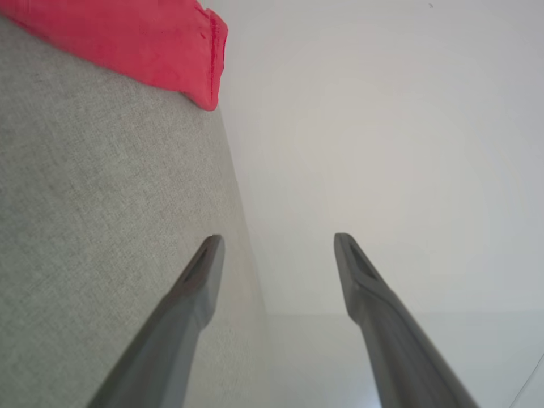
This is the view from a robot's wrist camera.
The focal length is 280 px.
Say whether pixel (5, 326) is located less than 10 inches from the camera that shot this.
yes
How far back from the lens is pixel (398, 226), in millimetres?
624 millimetres
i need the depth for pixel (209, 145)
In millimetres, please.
329 millimetres
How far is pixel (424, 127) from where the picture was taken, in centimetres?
51.9 centimetres
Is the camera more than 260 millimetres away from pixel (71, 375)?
no
